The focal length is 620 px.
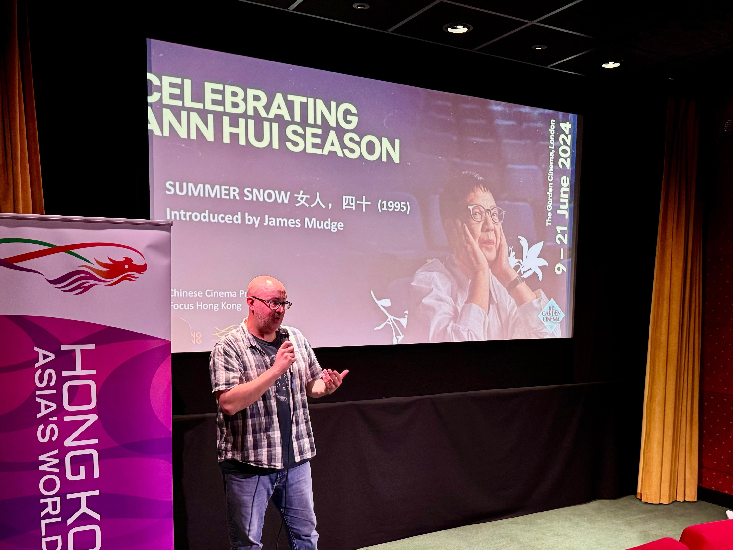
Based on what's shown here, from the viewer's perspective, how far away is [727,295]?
441cm

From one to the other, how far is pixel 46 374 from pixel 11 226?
0.53 m

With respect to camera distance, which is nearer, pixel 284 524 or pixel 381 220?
pixel 284 524

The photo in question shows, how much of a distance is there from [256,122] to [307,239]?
696 mm

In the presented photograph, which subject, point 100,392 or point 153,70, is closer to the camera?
point 100,392

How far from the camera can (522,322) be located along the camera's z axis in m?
4.20

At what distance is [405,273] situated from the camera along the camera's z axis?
3.78 meters

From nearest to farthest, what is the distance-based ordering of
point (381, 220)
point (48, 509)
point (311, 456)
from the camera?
point (48, 509), point (311, 456), point (381, 220)

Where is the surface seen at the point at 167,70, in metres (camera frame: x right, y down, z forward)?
(-1.00, -1.03, 3.11)

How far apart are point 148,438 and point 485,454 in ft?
7.63

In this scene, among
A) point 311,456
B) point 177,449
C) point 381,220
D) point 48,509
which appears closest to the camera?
point 48,509

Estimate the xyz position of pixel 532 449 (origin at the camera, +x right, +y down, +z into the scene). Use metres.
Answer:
(1.11, 1.16, 4.12)

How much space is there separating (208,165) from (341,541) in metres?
2.20

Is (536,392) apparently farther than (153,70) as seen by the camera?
Yes

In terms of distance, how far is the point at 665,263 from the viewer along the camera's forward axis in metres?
4.39

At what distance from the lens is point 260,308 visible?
2.53 metres

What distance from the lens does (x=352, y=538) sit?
350 cm

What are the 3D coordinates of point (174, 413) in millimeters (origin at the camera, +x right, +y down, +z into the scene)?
(-990, 716, 3189)

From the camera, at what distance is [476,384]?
4121mm

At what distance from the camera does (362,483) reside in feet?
11.7

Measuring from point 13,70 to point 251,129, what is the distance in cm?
112

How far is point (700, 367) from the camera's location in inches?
181

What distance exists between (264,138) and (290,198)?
1.15 ft
